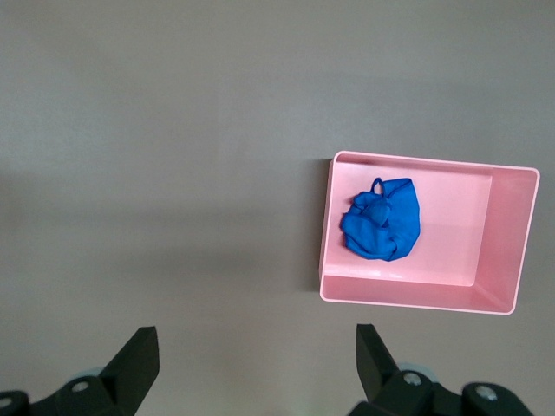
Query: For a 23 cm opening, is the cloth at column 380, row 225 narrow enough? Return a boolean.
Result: true
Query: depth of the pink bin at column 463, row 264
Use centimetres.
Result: about 64.1 cm
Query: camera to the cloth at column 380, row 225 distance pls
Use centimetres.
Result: about 58.8 cm
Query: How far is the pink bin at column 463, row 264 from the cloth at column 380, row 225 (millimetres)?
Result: about 200 mm
